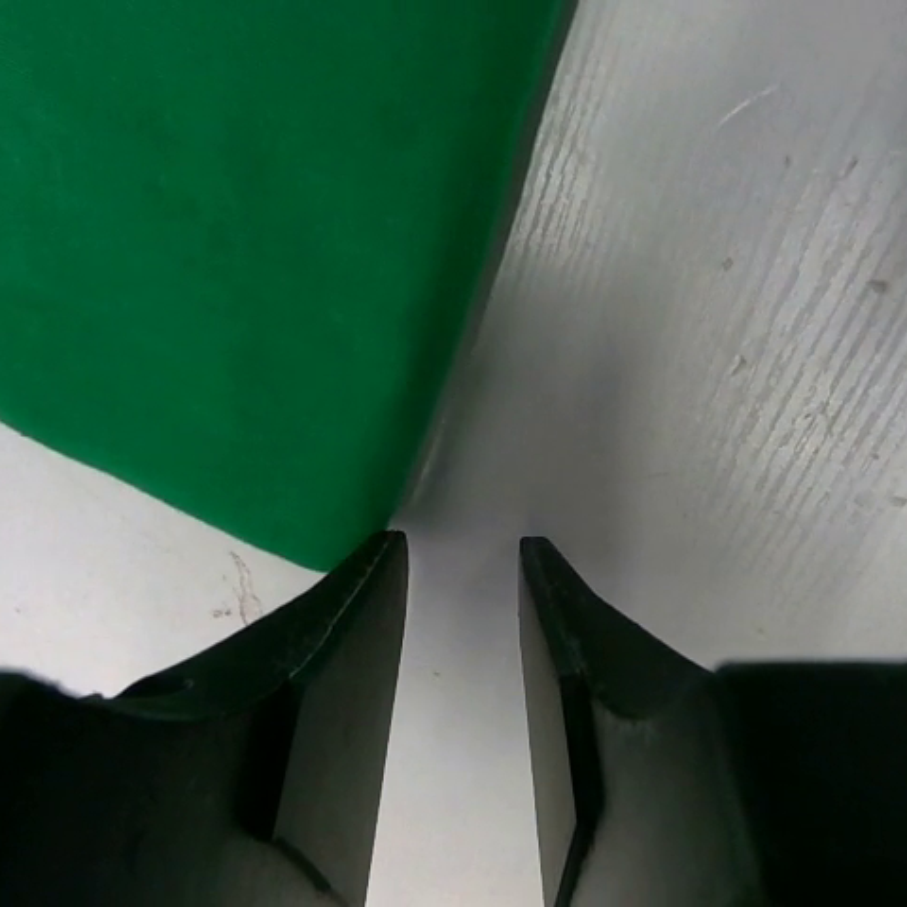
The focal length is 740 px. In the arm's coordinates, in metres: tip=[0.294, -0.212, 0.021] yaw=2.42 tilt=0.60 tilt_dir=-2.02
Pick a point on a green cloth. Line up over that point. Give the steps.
Green cloth: at (197, 227)
Where the gripper would land: (466, 540)
Error right in the picture ~ -0.049 m
Error up in the picture ~ 0.062 m
Picture right, in the arm's axes = (cos(yaw), sin(yaw)) = (cos(2.42), sin(2.42)) = (-0.751, 0.661)
Picture up, in the arm's axes = (-sin(yaw), cos(yaw)) = (-0.661, -0.751)
Move = error right * picture right + error up * picture up = -0.049 * (-0.751, 0.661) + 0.062 * (-0.661, -0.751) = (-0.004, -0.079) m
Goal = tip + move = (0.294, -0.212) + (-0.004, -0.079) = (0.290, -0.291) m
Length of the move = sqrt((-0.004)**2 + (-0.079)**2) = 0.079 m
Lined up already (within 0.02 m)? 0.079 >= 0.02, so no
